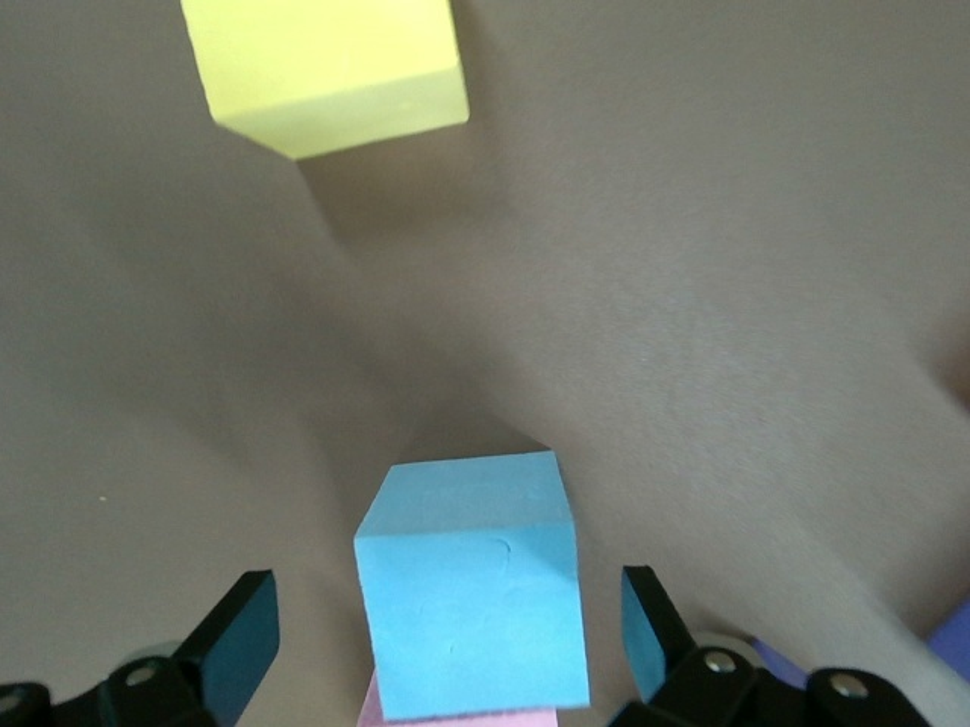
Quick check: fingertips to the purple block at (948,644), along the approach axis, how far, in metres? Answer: 0.052 m
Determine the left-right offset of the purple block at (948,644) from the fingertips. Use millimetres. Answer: right 187 mm
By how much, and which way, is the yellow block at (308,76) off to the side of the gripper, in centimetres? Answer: left 3.3 cm
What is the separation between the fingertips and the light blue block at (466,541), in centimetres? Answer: 1.3 cm
